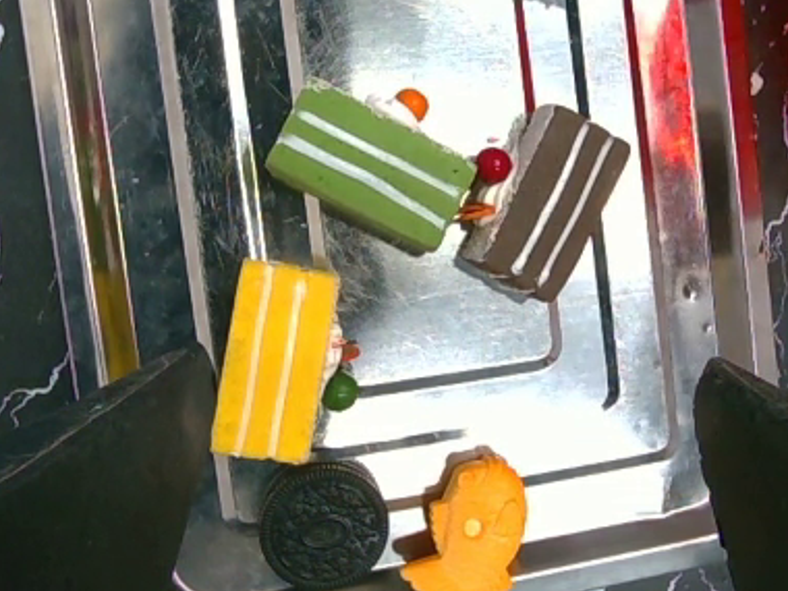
**In which direction and by how much should the end effector translate sideways to align with the yellow sweet at (270, 395)?**
left by 6.0 cm

**In which direction and by how much should the end effector translate sideways to align with the black cookie at (324, 511)?**
left by 4.6 cm

**Going 8 cm along the direction the fingers point: short of the black cookie at (324, 511) still?**
nope

**Quick check: fingertips to the yellow sweet at (270, 395), along the approach axis, how far?**
5.7 cm

